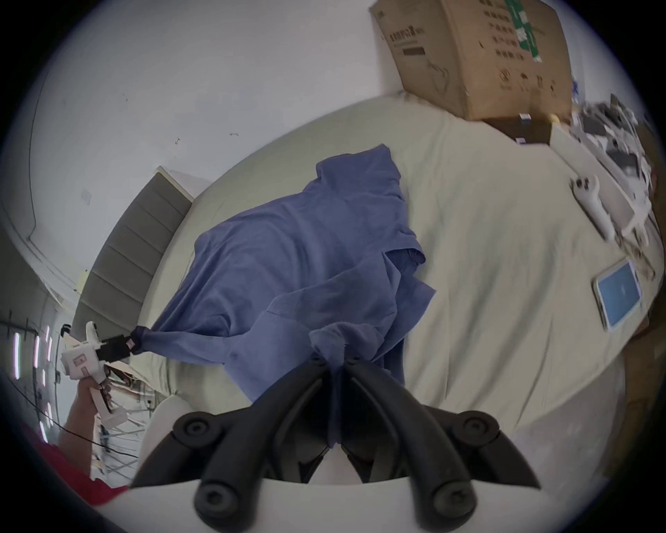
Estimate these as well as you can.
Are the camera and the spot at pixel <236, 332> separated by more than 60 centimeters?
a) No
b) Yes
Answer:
a
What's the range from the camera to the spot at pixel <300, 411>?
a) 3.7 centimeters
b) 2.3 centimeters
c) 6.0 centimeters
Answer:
c
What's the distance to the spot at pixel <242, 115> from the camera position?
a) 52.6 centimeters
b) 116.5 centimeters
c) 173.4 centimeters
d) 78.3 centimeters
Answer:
d
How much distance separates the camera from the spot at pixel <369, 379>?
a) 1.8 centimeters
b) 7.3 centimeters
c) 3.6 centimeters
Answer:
b
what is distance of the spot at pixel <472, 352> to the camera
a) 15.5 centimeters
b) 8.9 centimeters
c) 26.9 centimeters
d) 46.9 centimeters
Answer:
a
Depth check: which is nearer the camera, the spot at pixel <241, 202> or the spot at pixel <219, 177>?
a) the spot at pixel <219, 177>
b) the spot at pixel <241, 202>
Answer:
b
